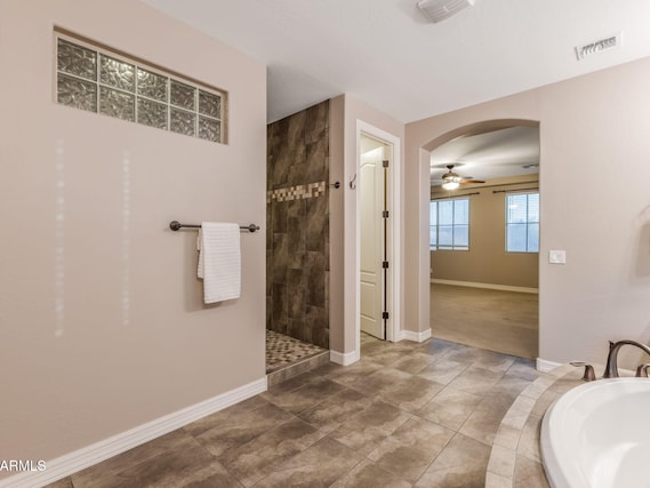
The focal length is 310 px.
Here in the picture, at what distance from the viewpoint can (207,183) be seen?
2185 millimetres

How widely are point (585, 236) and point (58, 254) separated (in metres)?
3.77

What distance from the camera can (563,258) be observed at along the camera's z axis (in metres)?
2.79

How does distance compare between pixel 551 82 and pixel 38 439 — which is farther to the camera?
pixel 551 82

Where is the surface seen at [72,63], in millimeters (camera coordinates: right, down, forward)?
(-1358, -972, 1704)

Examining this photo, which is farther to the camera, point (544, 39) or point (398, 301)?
point (398, 301)

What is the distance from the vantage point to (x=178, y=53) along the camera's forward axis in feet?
6.71

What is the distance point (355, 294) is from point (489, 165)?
4889mm

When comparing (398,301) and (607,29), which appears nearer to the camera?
(607,29)

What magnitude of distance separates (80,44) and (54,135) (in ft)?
1.82

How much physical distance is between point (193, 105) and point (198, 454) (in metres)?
2.18

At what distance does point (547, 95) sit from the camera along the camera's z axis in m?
2.84

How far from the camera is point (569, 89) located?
2.73 m

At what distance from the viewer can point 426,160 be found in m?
3.88

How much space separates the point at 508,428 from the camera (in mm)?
1265

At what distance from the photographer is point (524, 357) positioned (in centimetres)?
320

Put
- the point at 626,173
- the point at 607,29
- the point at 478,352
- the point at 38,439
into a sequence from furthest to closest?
1. the point at 478,352
2. the point at 626,173
3. the point at 607,29
4. the point at 38,439

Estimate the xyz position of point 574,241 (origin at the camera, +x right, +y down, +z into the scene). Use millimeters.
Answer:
(2203, -21, 2738)

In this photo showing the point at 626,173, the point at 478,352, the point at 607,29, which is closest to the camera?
the point at 607,29

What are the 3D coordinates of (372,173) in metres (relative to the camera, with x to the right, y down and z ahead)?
(0.60, -0.88, 3.90)

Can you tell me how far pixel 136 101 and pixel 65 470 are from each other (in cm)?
206

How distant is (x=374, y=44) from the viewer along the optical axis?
226cm

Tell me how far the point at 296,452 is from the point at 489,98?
3.48 metres
